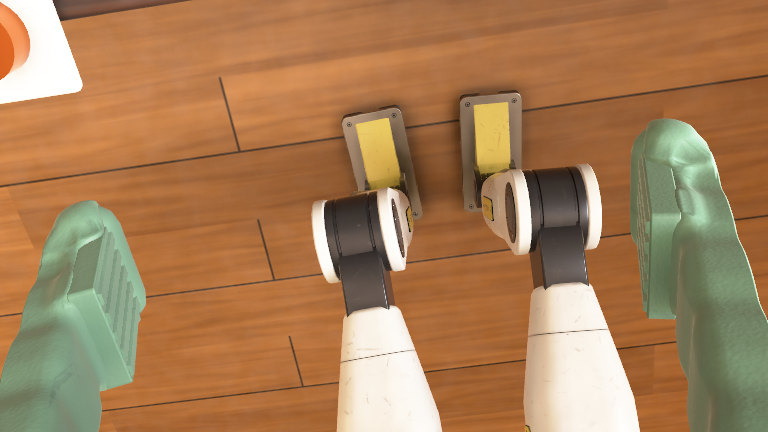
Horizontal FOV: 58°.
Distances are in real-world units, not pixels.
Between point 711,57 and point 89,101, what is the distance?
1071 mm

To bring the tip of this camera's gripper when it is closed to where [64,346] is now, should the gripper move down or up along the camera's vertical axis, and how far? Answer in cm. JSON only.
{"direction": "down", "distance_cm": 2.4}

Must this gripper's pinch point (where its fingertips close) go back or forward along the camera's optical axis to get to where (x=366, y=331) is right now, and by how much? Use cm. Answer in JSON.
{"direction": "forward", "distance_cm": 53.3}

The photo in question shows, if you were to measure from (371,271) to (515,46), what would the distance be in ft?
1.984

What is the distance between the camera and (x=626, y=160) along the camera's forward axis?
1.267m

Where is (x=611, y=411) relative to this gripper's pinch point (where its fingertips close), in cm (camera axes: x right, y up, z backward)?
(21.6, -18.4, -47.7)

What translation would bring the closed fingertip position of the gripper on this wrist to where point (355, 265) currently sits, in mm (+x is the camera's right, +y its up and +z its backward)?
(-28, -52, -555)

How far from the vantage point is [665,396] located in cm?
153.2

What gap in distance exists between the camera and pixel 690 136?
0.503 feet

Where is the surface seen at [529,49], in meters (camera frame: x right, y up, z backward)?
(0.245, 0.281, -1.171)

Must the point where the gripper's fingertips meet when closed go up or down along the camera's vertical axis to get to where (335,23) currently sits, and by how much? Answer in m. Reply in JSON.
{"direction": "up", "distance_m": 0.319}

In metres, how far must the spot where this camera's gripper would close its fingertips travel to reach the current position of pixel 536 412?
0.553

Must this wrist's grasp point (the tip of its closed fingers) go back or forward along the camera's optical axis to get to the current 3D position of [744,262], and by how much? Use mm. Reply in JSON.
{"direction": "back", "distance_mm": 59}

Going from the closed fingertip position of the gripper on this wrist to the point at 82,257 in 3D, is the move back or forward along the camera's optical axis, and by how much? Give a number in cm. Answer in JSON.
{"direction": "back", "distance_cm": 2.3}

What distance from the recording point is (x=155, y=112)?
48.05 inches

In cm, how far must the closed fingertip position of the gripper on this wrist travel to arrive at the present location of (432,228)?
115.9

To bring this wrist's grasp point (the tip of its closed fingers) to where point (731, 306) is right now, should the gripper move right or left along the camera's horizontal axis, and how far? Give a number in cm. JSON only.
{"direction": "right", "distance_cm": 5.7}

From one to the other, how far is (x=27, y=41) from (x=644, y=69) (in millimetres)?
1032

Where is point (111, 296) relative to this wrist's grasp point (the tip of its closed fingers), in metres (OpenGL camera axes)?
(-0.057, -0.017, 0.027)

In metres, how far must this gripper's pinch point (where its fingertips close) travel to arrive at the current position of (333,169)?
1.103
